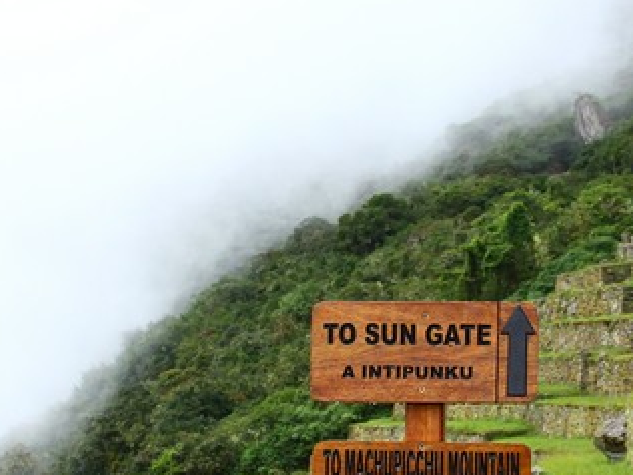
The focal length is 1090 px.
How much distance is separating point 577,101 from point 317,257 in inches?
1027

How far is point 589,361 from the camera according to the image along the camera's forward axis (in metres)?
18.7

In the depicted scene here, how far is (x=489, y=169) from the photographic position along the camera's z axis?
67.5 meters

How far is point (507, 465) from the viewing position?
325cm

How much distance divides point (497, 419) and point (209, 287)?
41.4 metres

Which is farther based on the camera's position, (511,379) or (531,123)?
(531,123)

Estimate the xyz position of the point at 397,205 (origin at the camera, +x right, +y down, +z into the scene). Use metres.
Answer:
(4.33, -1.64, 57.52)

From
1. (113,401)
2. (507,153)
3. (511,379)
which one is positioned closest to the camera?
(511,379)

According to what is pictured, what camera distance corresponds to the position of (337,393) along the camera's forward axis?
3410mm

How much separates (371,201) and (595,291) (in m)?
35.9

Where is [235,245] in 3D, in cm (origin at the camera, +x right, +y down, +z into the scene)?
(-504, 59, 6961)

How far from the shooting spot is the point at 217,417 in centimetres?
3870

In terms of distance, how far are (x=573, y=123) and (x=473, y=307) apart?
70656mm

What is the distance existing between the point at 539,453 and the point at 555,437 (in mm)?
3170

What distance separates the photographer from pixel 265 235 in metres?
69.6

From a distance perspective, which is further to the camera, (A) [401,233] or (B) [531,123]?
(B) [531,123]

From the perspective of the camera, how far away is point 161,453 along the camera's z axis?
3484cm

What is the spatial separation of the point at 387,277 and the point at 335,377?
4089 cm

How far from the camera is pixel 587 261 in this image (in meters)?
31.9

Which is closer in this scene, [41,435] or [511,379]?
[511,379]

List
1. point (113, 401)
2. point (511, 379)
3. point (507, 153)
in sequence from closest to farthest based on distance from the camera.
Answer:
point (511, 379) → point (113, 401) → point (507, 153)

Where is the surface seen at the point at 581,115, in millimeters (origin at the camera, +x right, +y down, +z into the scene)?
(17252, -7859, 70512)

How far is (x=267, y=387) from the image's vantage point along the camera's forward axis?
1503 inches
